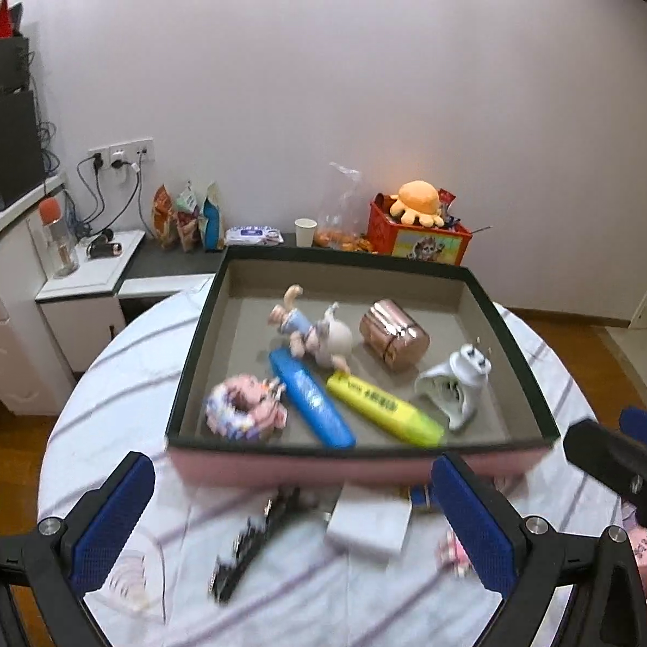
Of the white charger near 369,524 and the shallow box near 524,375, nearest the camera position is the white charger.
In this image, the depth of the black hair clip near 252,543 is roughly 18.5 cm.
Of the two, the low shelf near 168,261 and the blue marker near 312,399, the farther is the low shelf.
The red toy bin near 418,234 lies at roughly 98.5 cm from the camera.
